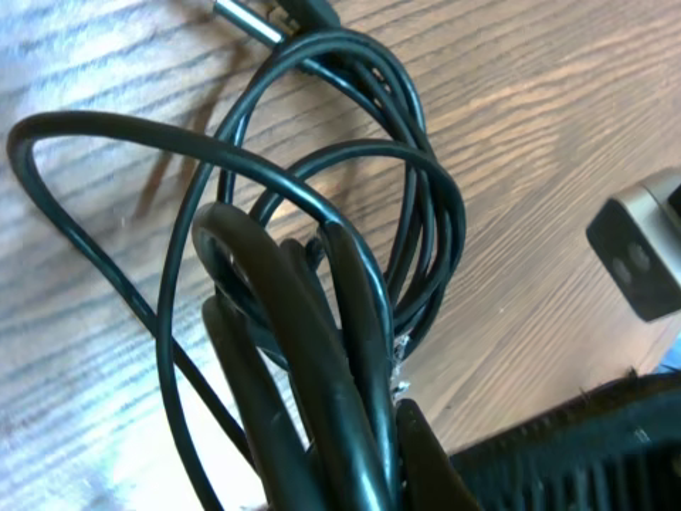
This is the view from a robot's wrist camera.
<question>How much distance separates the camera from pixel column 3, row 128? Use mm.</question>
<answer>Approx. 135 millimeters</answer>
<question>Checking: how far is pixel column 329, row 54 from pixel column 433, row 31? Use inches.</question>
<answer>Approx. 3.1 inches</answer>
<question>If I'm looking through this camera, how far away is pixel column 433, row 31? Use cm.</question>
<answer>Approx. 21.7 centimeters</answer>
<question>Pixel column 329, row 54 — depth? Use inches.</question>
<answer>Approx. 6.6 inches</answer>
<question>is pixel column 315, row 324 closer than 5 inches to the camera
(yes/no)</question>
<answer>Yes</answer>
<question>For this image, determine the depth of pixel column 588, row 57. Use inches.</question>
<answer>Approx. 12.0 inches</answer>
